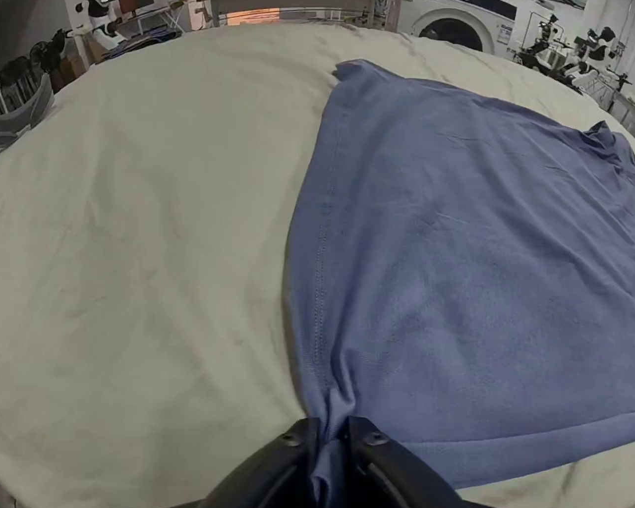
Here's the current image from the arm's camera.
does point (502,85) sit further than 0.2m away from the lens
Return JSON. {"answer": true}
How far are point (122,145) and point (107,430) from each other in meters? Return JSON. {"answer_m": 0.254}
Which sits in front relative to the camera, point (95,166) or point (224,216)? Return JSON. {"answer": "point (224,216)"}
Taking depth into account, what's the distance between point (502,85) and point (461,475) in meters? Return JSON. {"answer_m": 0.615}
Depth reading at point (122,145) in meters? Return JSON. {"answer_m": 0.231}
